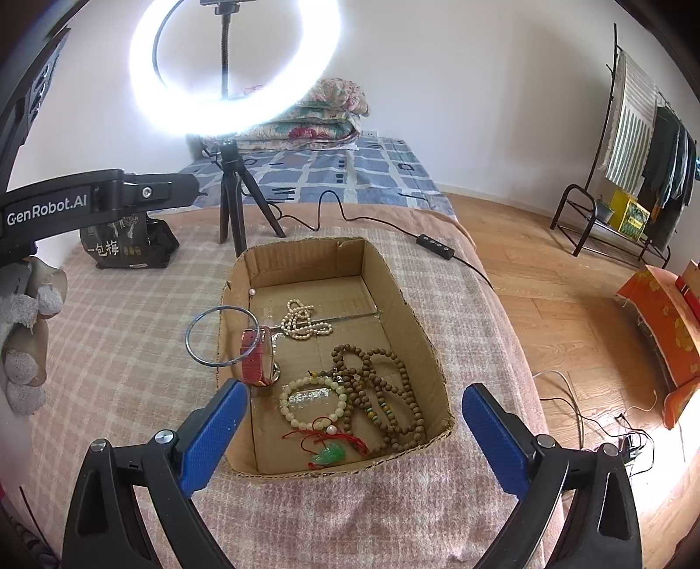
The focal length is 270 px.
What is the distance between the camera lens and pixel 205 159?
0.949m

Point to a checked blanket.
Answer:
(131, 350)

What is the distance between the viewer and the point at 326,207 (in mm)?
535

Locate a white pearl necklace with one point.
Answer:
[304,322]

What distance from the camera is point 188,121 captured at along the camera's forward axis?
0.752ft

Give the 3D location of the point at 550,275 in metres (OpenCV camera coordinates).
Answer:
(0.942, -0.140, 1.023)

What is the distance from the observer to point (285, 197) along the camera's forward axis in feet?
1.991

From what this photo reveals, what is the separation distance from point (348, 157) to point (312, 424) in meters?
0.942

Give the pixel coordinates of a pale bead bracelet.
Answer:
[313,405]

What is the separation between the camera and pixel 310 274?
0.358 meters

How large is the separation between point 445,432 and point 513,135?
1834mm

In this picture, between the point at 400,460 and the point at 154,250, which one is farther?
the point at 154,250

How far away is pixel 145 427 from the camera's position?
19.8 cm

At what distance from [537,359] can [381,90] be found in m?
1.507

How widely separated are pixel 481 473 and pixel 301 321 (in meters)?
0.254

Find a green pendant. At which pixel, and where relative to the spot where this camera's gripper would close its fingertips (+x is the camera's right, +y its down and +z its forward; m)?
(328, 455), offset (-0.021, 0.092, 0.073)

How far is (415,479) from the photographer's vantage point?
0.640ft

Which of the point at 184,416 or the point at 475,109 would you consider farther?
the point at 475,109

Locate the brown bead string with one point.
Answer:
(385, 394)

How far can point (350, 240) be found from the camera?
1.105 ft

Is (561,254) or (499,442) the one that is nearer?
(499,442)

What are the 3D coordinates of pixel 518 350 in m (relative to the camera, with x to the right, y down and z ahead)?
(0.233, 0.064, 0.322)
